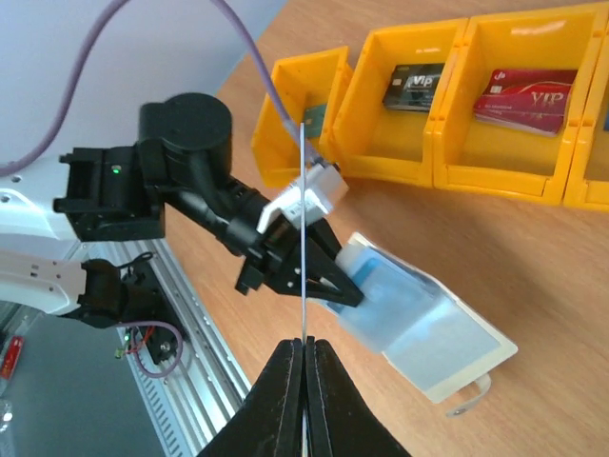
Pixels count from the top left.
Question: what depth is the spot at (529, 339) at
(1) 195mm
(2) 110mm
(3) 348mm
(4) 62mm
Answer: 3

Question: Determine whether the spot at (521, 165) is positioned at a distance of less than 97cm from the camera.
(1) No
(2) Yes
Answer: 2

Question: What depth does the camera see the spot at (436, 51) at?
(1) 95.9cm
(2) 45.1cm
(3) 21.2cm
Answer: 2

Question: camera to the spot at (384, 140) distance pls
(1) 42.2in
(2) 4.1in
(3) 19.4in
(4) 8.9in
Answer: 3

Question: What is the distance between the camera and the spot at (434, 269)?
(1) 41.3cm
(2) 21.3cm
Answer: 1

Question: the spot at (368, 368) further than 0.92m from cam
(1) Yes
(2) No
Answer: 2

